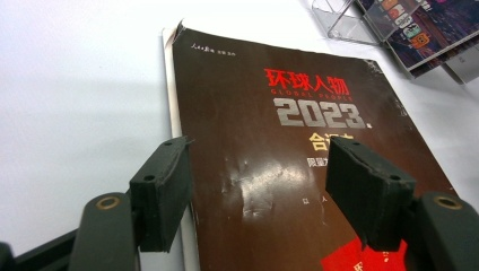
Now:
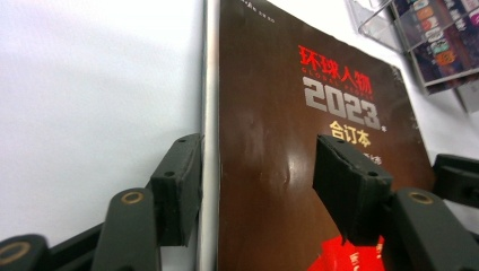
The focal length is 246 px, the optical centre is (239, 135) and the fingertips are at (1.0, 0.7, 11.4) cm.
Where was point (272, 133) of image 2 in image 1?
[249, 165]
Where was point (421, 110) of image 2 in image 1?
[409, 95]
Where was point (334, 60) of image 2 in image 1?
[304, 72]
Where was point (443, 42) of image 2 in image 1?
[414, 25]
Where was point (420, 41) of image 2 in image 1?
[392, 29]
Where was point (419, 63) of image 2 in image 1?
[397, 51]
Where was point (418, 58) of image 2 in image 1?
[394, 46]
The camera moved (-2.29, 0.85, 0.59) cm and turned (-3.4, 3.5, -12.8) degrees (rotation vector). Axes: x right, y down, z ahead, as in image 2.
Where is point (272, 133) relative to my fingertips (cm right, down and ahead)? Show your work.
Same point in image 1: (249, 165)
Lens distortion: small
Corrected for the turn = (249, 165) rotated by (3.4, -3.5, 12.8) degrees = (229, 150)
Shift in x = 229 − 272 = -43 px
Pixels from centre = 229 − 239 = -10 px
Depth = (focal length × move right − pixels from centre × move ahead) ÷ shift = (246 × (-2.29) − (-10) × 0.59) ÷ (-43) = (-563.34 − (-5.9)) ÷ (-43) = -557.44 ÷ (-43) = 13.0 cm
Right of the camera = (x − centre x) × depth ÷ focal length = (272 − 239) × 13.0 ÷ 246 = 1.7 cm
Down from the camera = (y − centre y) × depth ÷ focal length = (133 − 135) × 13.0 ÷ 246 = -0.1 cm
Offset = (right, down, depth) − fingertips = (1.7, -0.1, 13.0) − (1.0, 0.7, 11.4) = (0.7, -0.8, 1.6) cm
Is that point where the fingertips would close? no
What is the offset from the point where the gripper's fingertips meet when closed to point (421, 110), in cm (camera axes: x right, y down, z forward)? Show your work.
Same point in image 1: (409, 95)
Lens distortion: small
Corrected for the turn = (409, 95) rotated by (3.4, -3.5, 12.8) degrees = (395, 118)
Shift in x = 395 − 421 = -26 px
Pixels from centre = 395 − 239 = 156 px
Depth = (focal length × move right − pixels from centre × move ahead) ÷ shift = (246 × (-2.29) − 156 × 0.59) ÷ (-26) = (-563.34 − 92.04) ÷ (-26) = -655.38 ÷ (-26) = 25.2 cm
Right of the camera ≈ 18.9 cm
Down from the camera ≈ -2.7 cm
Offset = (right, down, depth) − fingertips = (18.9, -2.7, 25.2) − (1.0, 0.7, 11.4) = (17.9, -3.4, 13.8) cm
Is that point where the fingertips would close? no
